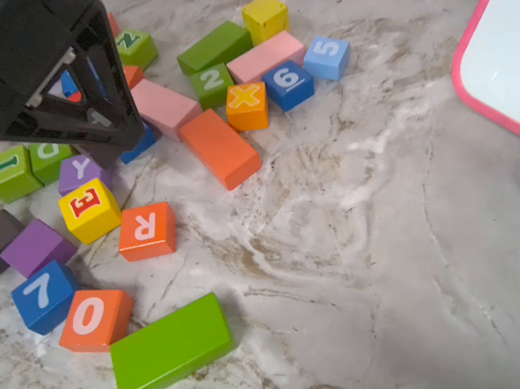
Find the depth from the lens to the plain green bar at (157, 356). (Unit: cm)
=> 19.6 centimetres
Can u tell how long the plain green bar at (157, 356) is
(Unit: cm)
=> 6.0 centimetres
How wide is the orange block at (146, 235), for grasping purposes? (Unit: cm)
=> 3.4 centimetres
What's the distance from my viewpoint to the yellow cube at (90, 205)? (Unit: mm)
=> 246 millimetres
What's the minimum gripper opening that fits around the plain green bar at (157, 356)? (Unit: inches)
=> 1.2 inches
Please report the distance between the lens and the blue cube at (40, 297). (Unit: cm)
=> 22.0 centimetres
